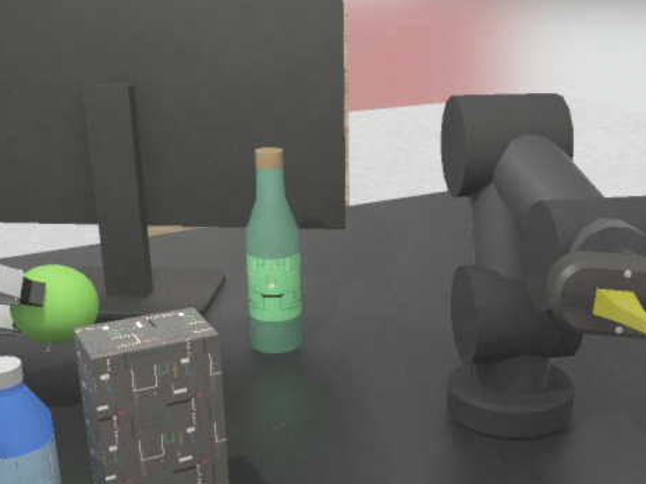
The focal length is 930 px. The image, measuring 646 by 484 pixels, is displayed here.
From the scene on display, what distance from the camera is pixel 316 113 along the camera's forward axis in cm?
115.6

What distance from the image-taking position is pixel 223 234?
1518mm

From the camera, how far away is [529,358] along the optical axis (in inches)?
34.33

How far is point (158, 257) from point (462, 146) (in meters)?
0.673

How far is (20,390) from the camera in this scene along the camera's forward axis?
702 millimetres

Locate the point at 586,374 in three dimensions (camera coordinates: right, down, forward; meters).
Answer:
(0.292, 0.147, 1.001)

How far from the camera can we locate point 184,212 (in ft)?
3.984

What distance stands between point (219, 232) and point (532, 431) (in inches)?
30.72

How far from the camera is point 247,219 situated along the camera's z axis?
120.8cm

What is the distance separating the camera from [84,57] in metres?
1.167

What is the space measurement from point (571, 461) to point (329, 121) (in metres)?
0.527

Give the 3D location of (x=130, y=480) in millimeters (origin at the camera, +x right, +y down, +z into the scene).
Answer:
(-150, 186, 724)

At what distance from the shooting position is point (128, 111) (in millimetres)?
1154

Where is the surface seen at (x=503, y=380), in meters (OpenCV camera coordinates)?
(0.174, 0.134, 0.881)

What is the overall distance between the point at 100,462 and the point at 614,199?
1.571 ft

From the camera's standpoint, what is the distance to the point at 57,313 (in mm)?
888
